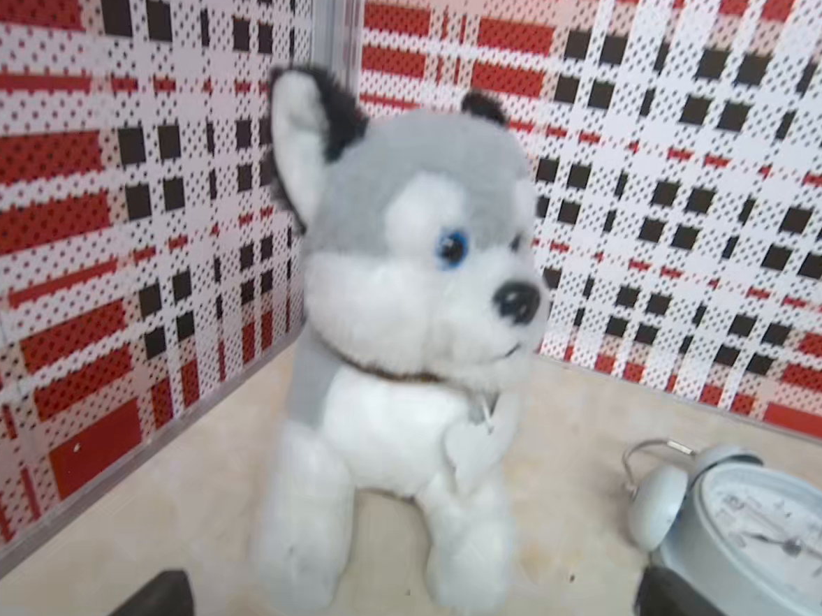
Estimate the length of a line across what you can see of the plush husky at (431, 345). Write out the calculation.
Physical size ≈ 11.2 cm
Endpoints: (298, 340), (536, 350)
Size in pixels = √((536 - 298)² + (350 - 340)²) = 238 px
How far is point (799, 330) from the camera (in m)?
0.453
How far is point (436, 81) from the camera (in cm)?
47.1
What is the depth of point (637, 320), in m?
0.499
